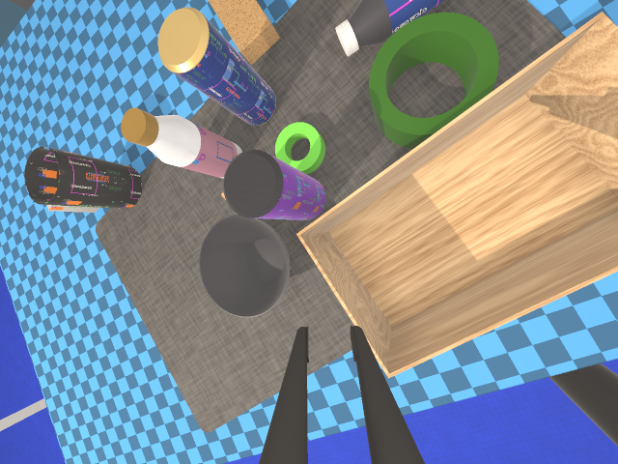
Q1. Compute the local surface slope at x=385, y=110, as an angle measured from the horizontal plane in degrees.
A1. 0

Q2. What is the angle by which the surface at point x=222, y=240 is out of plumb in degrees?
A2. 27

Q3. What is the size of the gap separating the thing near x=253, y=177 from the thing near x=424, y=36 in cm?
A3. 8.9

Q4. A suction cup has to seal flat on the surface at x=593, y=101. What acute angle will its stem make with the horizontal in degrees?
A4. 0

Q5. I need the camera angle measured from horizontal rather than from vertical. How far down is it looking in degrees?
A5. 71

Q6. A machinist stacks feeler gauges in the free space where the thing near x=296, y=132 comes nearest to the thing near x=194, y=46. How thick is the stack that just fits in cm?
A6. 3.3

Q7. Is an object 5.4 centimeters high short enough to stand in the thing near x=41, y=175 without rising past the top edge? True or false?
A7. true

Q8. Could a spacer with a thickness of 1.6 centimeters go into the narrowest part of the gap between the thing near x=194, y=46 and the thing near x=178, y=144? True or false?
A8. true

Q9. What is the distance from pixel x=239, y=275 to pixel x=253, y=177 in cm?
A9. 18.2

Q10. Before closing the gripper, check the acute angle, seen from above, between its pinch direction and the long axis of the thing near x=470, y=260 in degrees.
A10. 34

